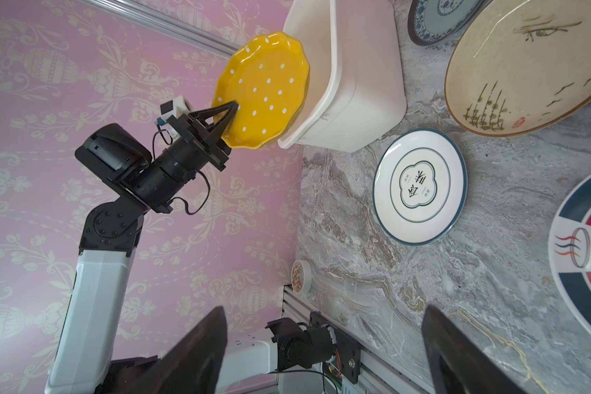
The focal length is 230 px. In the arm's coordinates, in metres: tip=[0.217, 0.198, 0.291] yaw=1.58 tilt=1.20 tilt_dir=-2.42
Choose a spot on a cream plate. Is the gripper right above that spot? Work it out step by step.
Cream plate: at (550, 41)
Where the gripper would land: (563, 293)
Offset right in the picture ≈ 0.046 m (measured in the arm's xy plane; from this camera angle, the point appears left of the landing spot)
Offset up in the picture ≈ 0.249 m
Picture right, in the arm's axes = (cos(yaw), sin(yaw)) = (cos(1.58), sin(1.58)) = (-0.009, 1.000)
Picture up, in the arm's axes = (-sin(yaw), cos(yaw)) = (-1.000, -0.009)
Move = offset right × picture right + offset up × picture up = 0.046 × (-0.009, 1.000) + 0.249 × (-1.000, -0.009) = (-0.249, 0.044) m
Goal = tip + move = (0.217, 0.198) + (-0.249, 0.044) = (-0.032, 0.242) m
Distance to move = √((-0.249)² + 0.044²) = 0.253 m
Lined up (within 0.02 m)? 0.253 ≥ 0.02, so no
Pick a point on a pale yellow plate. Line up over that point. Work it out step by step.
Pale yellow plate: at (264, 79)
Where the gripper would land: (563, 293)
Offset right in the picture ≈ -0.249 m
Offset up in the picture ≈ 0.313 m
Picture right, in the arm's axes = (cos(yaw), sin(yaw)) = (cos(1.58), sin(1.58)) = (-0.009, 1.000)
Picture up, in the arm's axes = (-sin(yaw), cos(yaw)) = (-1.000, -0.009)
Move = offset right × picture right + offset up × picture up = -0.249 × (-0.009, 1.000) + 0.313 × (-1.000, -0.009) = (-0.311, -0.252) m
Goal = tip + move = (0.217, 0.198) + (-0.311, -0.252) = (-0.094, -0.054) m
Distance to move = √((-0.311)² + (-0.252)²) = 0.400 m
Lined up before moving (within 0.02 m)? 0.400 ≥ 0.02, so no
